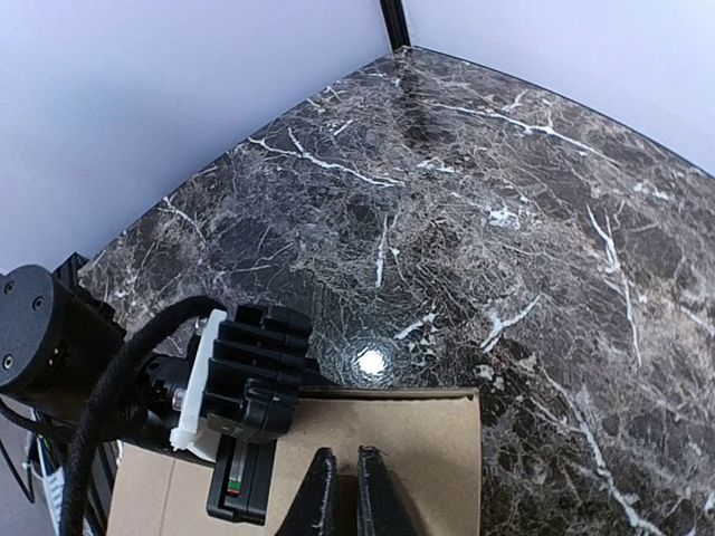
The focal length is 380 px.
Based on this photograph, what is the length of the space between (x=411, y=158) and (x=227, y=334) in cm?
38.7

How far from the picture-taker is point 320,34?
1.922ft

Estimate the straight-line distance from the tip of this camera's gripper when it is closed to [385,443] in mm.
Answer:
12

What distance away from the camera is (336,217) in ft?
1.353

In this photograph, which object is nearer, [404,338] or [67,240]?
[404,338]

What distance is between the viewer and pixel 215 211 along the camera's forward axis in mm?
481

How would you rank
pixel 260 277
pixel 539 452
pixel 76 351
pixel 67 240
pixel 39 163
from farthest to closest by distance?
1. pixel 67 240
2. pixel 39 163
3. pixel 260 277
4. pixel 539 452
5. pixel 76 351

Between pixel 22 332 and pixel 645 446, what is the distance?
1.228 feet

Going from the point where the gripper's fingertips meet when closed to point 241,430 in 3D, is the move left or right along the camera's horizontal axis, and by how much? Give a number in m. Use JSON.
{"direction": "left", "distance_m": 0.027}

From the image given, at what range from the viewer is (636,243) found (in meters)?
0.294

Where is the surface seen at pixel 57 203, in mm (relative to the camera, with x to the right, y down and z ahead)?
(-456, -103, 477)

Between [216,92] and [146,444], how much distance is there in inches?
21.35

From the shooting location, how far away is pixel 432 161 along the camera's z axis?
16.72 inches

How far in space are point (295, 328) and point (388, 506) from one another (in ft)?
0.168

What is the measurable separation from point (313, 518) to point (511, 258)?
0.310 meters

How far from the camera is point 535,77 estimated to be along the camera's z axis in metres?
0.483

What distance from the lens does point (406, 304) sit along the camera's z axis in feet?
1.081

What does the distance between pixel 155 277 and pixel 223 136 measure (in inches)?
11.20

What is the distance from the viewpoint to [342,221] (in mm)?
406

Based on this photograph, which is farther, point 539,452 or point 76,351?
point 539,452

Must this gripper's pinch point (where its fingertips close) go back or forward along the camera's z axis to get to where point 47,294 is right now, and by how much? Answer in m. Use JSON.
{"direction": "forward", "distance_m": 0.026}

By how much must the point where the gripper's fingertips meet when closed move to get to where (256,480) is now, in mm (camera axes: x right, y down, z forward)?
(-36, 31, 38)

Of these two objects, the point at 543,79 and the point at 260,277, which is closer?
the point at 260,277

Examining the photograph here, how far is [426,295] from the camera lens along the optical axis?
1.078ft

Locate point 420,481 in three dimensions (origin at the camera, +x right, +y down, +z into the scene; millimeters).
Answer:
(20, 58, 92)

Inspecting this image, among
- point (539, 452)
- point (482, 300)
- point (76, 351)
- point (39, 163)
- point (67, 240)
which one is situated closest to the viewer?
point (76, 351)

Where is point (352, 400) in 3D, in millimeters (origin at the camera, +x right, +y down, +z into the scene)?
(2, 38, 108)
